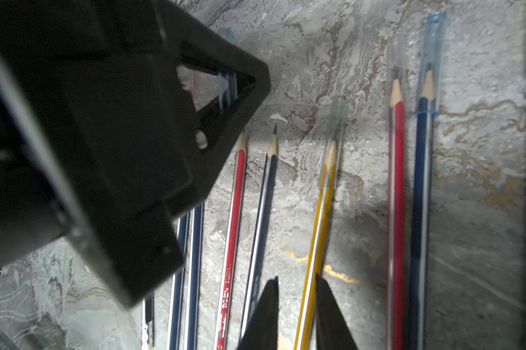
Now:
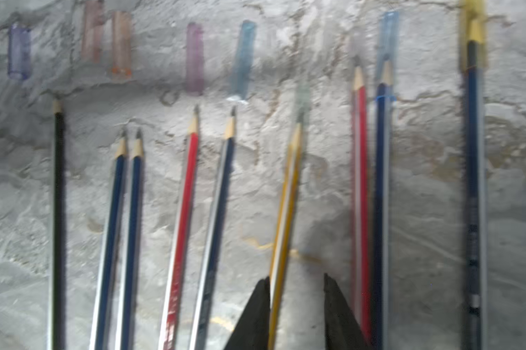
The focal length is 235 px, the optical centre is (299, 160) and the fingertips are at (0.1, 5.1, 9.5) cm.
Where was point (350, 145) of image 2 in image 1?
[387, 164]
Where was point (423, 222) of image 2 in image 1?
[471, 254]
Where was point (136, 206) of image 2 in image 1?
[199, 211]
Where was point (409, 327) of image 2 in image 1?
out of view
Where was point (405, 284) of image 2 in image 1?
[447, 321]
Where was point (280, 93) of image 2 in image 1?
[318, 110]
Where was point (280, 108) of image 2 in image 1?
[317, 125]
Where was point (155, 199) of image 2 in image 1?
[213, 207]
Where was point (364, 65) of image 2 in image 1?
[405, 76]
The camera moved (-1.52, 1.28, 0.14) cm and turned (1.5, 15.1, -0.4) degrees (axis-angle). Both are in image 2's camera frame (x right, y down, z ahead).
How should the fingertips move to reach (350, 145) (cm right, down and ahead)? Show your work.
In image 1: (387, 164)
Lens distortion: small
With the camera's turn undone = (387, 164) rotated by (-1.5, -15.1, 0.4) degrees = (321, 170)
Disparity in x = 321 - 350 = -29 px
Pixels from centre = 321 - 299 = 22 px
Depth = (focal length * move right - pixels from centre * move ahead) / disparity = (235 * (-1.52) - 22 * 0.14) / (-29) = (-357.2 - 3.08) / (-29) = -360.28 / (-29) = 12.4 cm
Right of the camera = (x - centre x) * depth / focal length = (350 - 299) * 12.4 / 235 = 2.7 cm
Down from the camera = (y - centre y) * depth / focal length = (145 - 160) * 12.4 / 235 = -0.8 cm
From the fingertips = (right, down, depth) - fingertips = (2.7, -0.8, 12.4) - (0.1, 5.1, 9.5) = (2.6, -5.9, 2.9) cm
Between the fingers? no
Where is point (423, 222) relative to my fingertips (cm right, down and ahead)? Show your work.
In image 1: (471, 254)
Lens distortion: small
With the camera's turn undone = (471, 254) rotated by (-1.5, -15.1, 0.4) degrees = (390, 249)
Disparity in x = 390 - 423 = -33 px
Pixels from centre = 390 - 299 = 91 px
Depth = (focal length * move right - pixels from centre * move ahead) / disparity = (235 * (-1.52) - 91 * 0.14) / (-33) = (-357.2 - 12.74) / (-33) = -369.94 / (-33) = 11.2 cm
Right of the camera ≈ 6.0 cm
Down from the camera ≈ 2.7 cm
From the fingertips = (right, down, depth) - fingertips = (6.0, 2.7, 11.2) - (0.1, 5.1, 9.5) = (5.9, -2.4, 1.7) cm
Between the fingers? no
